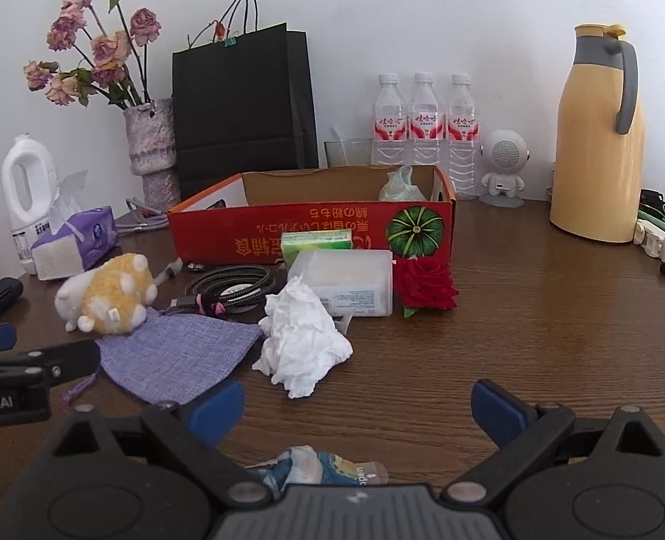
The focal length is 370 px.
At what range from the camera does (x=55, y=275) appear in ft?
1.48

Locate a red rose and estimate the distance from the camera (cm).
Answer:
(425, 284), 29.3 cm

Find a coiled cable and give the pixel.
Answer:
(229, 286)

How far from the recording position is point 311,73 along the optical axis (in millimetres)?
642

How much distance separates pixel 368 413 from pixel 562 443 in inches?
5.98

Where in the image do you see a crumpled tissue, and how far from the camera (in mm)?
(302, 339), 241 mm

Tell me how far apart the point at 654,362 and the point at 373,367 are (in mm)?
227

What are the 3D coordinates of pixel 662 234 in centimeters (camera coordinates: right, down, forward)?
(45.2, -5.9, 36.6)

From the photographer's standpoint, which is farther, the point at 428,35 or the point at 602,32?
the point at 428,35

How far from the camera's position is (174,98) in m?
0.61

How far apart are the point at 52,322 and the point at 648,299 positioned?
0.66 metres

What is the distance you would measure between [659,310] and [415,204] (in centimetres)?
27.8

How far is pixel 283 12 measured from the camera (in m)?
0.60

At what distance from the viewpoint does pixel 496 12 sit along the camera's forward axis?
50.5cm

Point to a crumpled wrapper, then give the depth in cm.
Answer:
[317, 467], 16.1 cm

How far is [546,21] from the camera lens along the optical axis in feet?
1.59

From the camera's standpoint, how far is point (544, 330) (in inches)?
10.35

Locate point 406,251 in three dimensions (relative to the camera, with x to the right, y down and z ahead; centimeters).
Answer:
(7.6, -1.9, 38.3)

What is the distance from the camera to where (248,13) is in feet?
1.99

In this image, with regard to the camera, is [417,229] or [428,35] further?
[428,35]

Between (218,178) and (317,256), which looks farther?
(218,178)

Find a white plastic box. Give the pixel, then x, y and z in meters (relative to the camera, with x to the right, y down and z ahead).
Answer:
(352,284), at (0.016, 0.011, 0.289)

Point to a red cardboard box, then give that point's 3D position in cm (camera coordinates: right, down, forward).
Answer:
(215, 235), at (-13.5, -4.1, 41.7)
